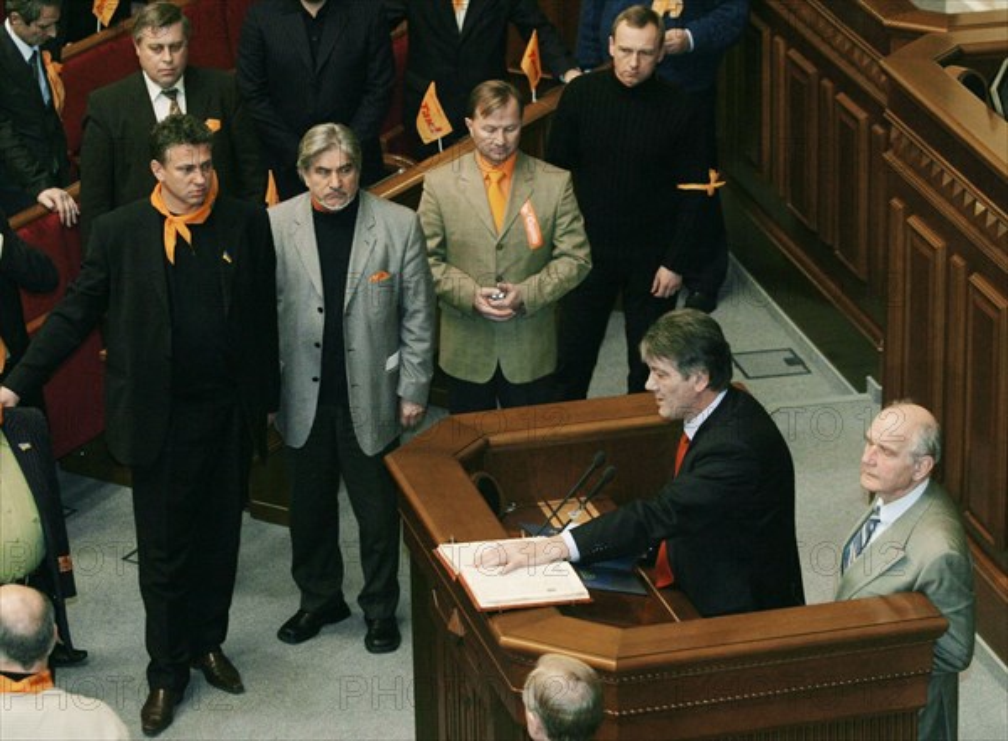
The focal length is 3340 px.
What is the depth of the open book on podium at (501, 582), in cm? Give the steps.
Endpoints: (435, 550), (589, 600)
Actual size ≈ 36.5 cm
Size in pixels = √((589 - 435)² + (600 - 550)²) = 162 px
Depth = focal length · actual size / size in pixels = 3340 · 36.5 / 162 = 752.5 cm
